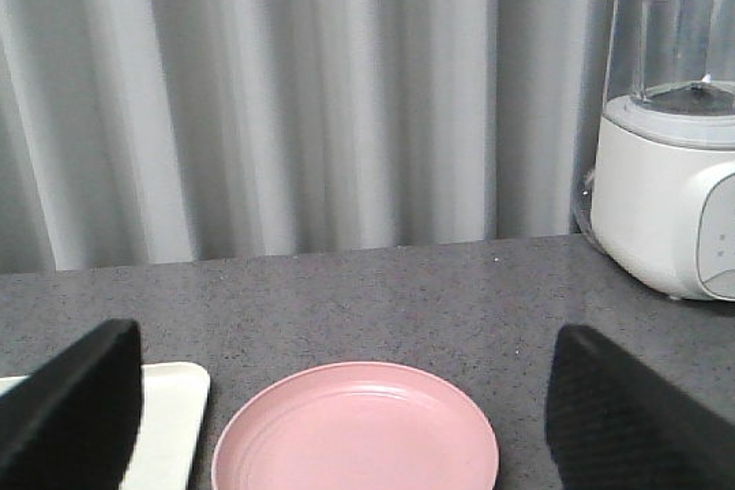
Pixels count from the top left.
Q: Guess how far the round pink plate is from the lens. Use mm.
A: 493 millimetres.
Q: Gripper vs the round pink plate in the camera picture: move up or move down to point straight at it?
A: Down.
